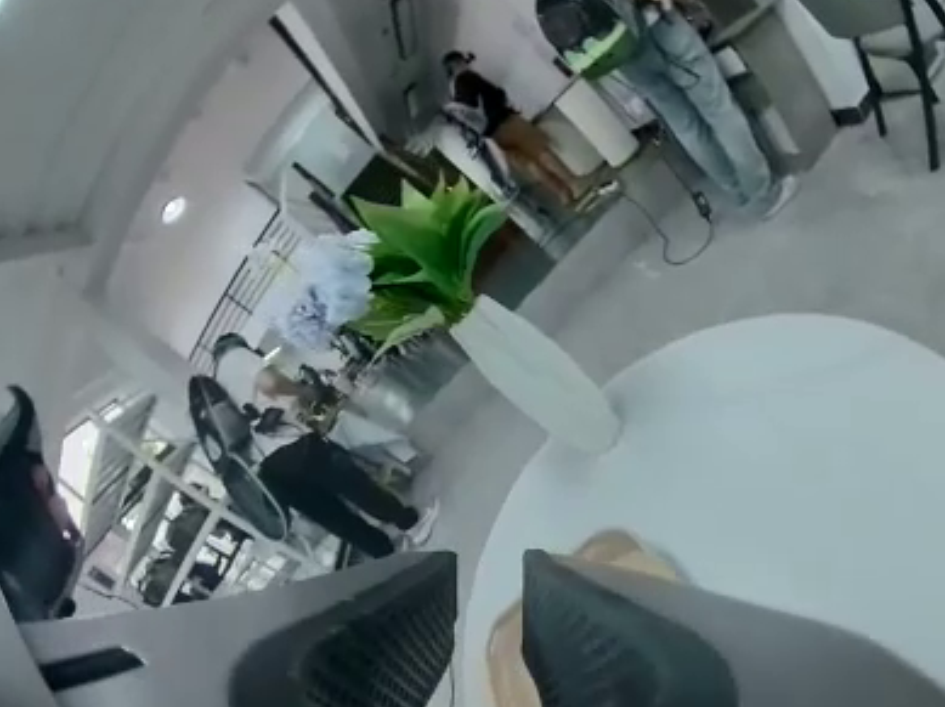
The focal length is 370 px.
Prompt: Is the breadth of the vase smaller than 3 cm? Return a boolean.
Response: False

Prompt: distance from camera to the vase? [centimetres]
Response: The depth is 34.0 cm.

